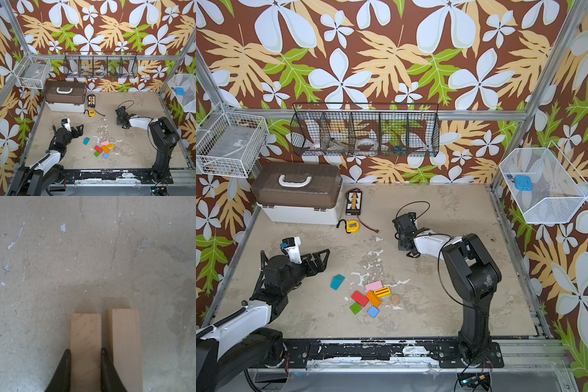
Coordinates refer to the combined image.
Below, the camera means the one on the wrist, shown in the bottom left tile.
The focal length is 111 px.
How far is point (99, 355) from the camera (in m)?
0.087
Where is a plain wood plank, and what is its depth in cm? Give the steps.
Location: (85, 331)
Opposite edges: (71, 352), (100, 352)
Size in pixels = 100 - 71 = 29 px
Physical size ≈ 2.3 cm
Depth = focal length × physical size / size in pixels = 111 × 2.3 / 29 = 8.8 cm
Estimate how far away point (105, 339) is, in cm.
10.6
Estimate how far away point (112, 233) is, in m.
0.118
